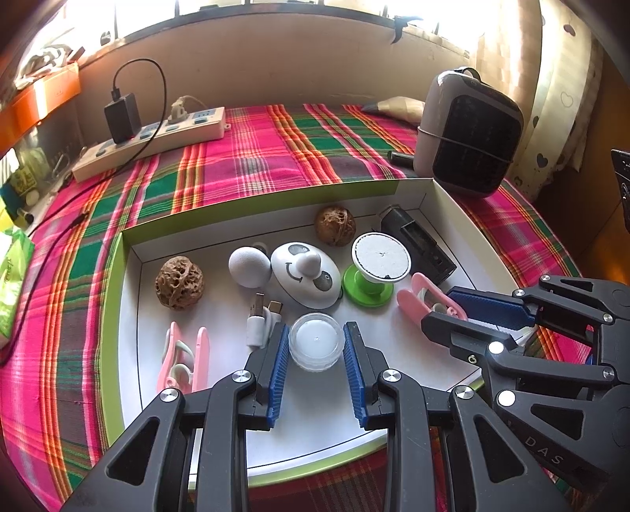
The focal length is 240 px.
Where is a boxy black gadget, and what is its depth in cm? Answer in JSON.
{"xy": [417, 240], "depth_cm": 15.1}
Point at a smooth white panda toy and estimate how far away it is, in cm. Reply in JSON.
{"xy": [305, 274], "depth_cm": 12.8}
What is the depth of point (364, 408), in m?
0.069
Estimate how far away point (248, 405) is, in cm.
6.9
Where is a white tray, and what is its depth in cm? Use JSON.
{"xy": [441, 205], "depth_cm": 17.5}
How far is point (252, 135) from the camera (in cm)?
27.8
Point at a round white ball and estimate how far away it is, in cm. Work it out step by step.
Pixel: (249, 266)
Endpoints: (228, 267), (271, 267)
Size in the image = 271 - 228 = 43 px
Actual size ≈ 2.5 cm
Distance from the camera = focal length * actual size / size in the image = 240 * 2.5 / 43 = 14.0 cm
